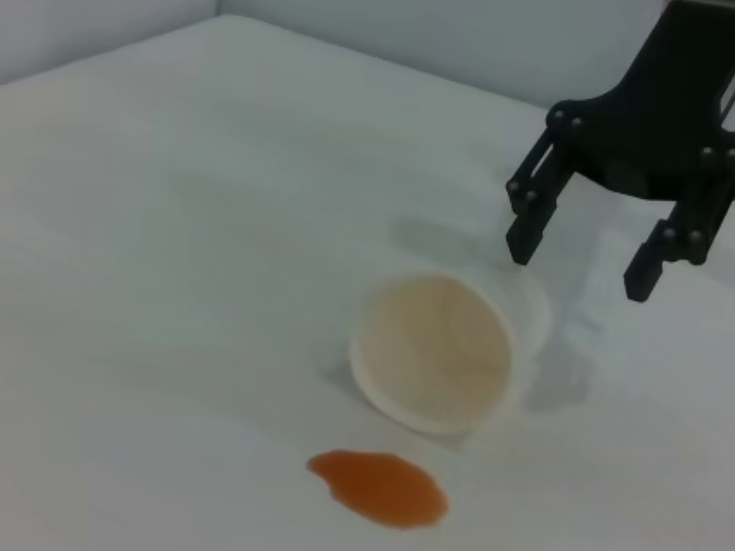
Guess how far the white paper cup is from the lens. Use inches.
The white paper cup sits about 18.5 inches away.

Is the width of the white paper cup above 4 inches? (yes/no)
no

